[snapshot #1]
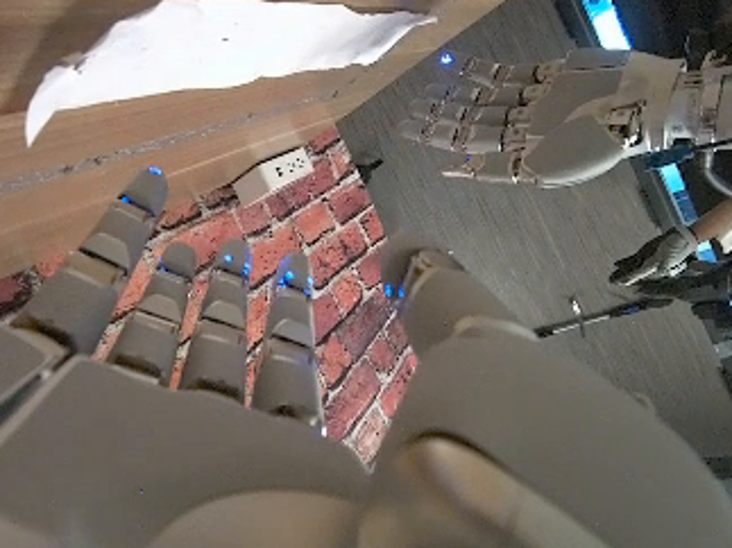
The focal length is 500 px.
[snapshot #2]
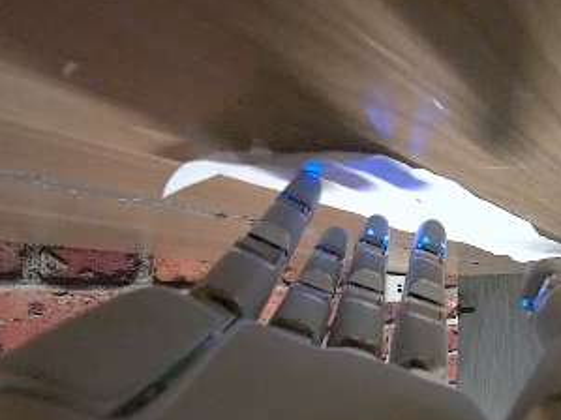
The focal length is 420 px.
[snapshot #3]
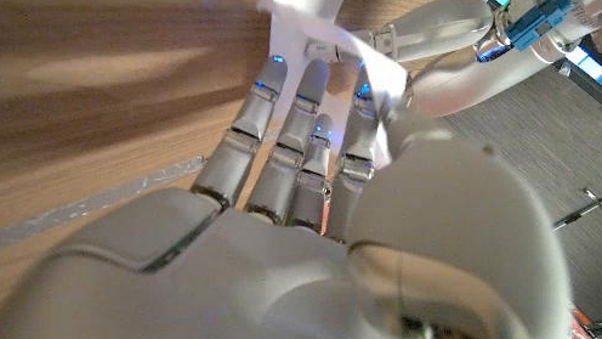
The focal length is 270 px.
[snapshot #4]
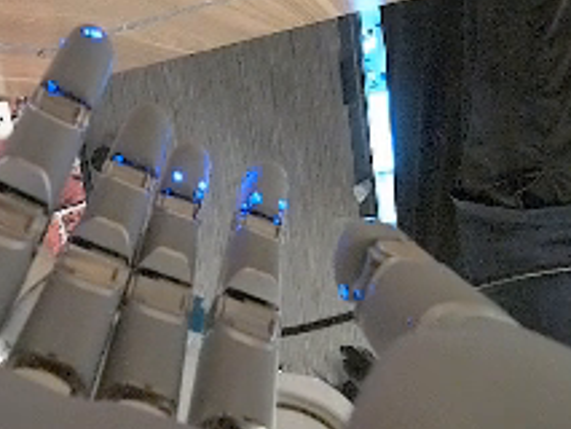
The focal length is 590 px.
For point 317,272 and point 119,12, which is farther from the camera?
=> point 317,272
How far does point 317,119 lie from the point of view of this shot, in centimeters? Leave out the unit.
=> 188.2
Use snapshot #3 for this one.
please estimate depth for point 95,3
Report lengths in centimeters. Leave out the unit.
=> 11.4
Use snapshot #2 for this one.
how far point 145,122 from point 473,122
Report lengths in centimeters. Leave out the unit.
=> 10.4
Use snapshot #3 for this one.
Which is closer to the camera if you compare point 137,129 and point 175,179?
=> point 137,129
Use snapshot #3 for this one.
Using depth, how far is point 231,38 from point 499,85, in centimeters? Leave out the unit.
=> 18.1
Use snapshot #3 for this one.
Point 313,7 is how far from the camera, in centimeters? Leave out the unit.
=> 19.4
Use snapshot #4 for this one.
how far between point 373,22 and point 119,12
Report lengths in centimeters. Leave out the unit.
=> 150.1
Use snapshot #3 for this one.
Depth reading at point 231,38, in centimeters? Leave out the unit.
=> 16.8
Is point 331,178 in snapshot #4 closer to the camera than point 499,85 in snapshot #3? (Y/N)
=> N
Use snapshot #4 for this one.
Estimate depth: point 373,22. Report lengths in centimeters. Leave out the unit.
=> 185.8
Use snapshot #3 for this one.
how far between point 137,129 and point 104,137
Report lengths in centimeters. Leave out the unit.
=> 1.6
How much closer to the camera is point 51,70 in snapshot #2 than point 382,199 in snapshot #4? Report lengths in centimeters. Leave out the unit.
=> 182.4
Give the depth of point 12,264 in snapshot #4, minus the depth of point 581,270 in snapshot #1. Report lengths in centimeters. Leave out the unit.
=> -195.3
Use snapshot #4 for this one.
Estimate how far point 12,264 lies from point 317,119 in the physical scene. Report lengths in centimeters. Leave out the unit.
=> 181.0
